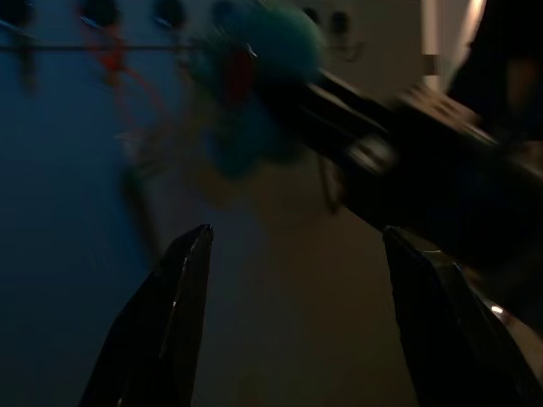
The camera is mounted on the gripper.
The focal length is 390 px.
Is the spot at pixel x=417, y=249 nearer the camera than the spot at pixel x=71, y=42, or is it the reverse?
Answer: The closer one is the spot at pixel x=417, y=249.
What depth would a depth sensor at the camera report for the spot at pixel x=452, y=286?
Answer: Maybe 7.7 cm.
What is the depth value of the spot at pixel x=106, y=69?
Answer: Looks like 22.9 cm.
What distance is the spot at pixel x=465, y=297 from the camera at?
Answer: About 7.5 cm.
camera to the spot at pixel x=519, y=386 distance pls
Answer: About 6.1 cm.
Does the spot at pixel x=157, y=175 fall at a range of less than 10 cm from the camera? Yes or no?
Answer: no
